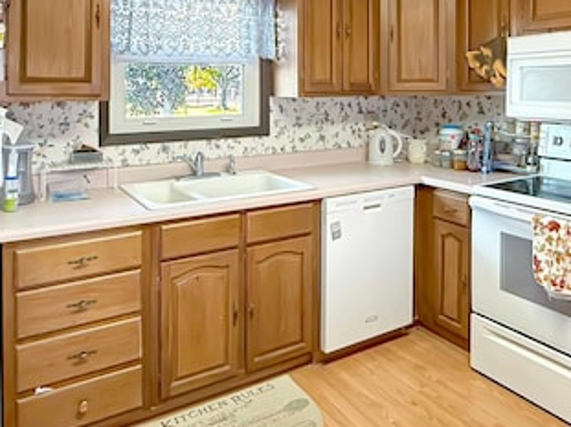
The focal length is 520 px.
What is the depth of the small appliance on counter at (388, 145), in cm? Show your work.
Edge pixels: (384, 125), (384, 166)
Actual span ~ 26.2 cm
Apparent span = 166 - 125 = 41 px
Depth = focal length * actual span / apparent span = 520 * 26.2 / 41 = 332.3 cm
